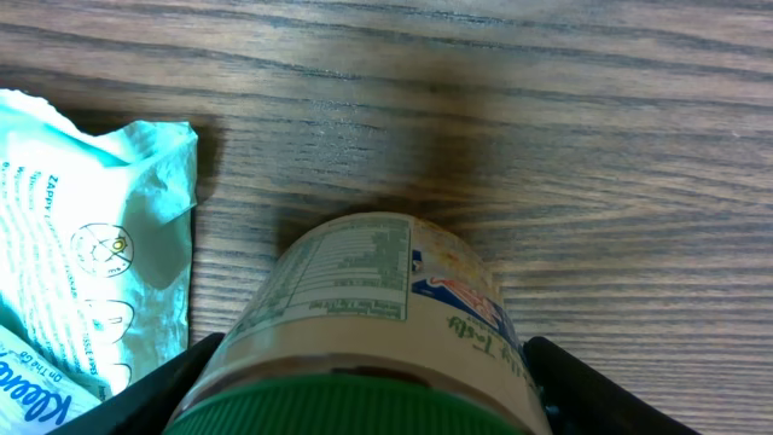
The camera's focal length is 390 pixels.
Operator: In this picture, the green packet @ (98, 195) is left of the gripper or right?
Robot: Left, no doubt.
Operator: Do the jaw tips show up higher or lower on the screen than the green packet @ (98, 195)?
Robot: In the photo, the jaw tips appear lower than the green packet @ (98, 195).
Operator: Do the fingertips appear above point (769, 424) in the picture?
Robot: Yes.
